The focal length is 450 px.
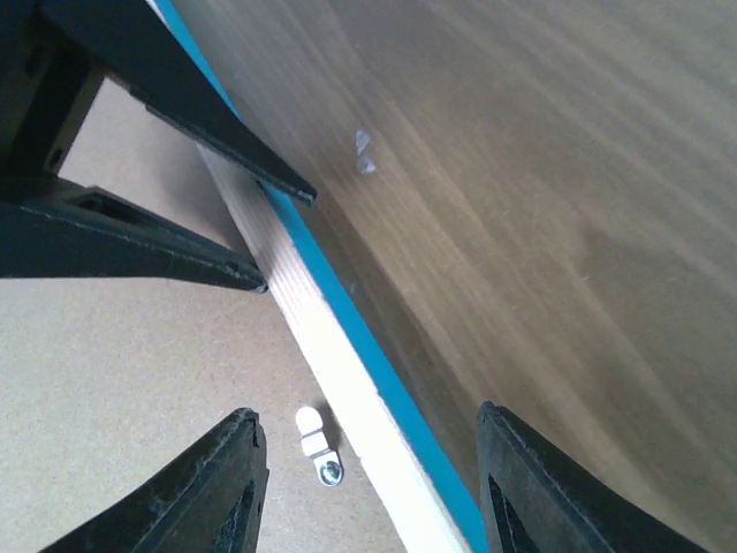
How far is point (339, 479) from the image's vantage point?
13.3cm

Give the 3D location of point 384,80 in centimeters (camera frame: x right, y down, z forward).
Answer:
(0.5, -7.3, 16.5)

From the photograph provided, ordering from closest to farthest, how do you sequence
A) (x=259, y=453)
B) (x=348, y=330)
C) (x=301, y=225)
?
(x=259, y=453)
(x=348, y=330)
(x=301, y=225)

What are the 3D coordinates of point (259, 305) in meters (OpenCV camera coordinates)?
(-0.039, 0.010, 0.158)

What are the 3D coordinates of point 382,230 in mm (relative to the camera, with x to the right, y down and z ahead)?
(4, -16, 153)

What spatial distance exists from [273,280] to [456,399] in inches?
2.62

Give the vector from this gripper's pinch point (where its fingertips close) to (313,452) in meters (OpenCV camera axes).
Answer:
(-0.018, 0.020, 0.041)

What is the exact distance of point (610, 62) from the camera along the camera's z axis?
0.13m

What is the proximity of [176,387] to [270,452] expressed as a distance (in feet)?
0.15

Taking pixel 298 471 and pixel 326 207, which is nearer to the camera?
pixel 298 471

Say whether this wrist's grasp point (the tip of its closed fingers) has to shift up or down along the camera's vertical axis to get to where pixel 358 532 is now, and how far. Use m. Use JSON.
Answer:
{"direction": "down", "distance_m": 0.040}

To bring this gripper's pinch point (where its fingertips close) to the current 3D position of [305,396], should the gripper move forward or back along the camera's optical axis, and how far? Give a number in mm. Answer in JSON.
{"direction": "forward", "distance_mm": 48}

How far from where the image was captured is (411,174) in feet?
0.50

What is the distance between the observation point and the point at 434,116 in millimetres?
154

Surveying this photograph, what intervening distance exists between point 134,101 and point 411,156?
15.4 cm

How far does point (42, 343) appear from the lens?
0.20 m

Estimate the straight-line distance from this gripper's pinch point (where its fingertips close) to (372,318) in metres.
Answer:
0.06

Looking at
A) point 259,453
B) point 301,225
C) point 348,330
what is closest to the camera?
point 259,453

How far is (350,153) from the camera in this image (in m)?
0.17

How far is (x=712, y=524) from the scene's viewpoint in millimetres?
102

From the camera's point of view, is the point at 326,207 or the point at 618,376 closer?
the point at 618,376

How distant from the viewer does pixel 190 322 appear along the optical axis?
0.17 m

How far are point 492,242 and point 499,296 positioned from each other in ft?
0.06

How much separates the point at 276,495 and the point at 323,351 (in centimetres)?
5.0

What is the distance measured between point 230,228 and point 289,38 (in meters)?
0.09

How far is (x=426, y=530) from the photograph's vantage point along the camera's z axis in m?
0.11

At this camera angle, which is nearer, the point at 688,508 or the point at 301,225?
the point at 688,508
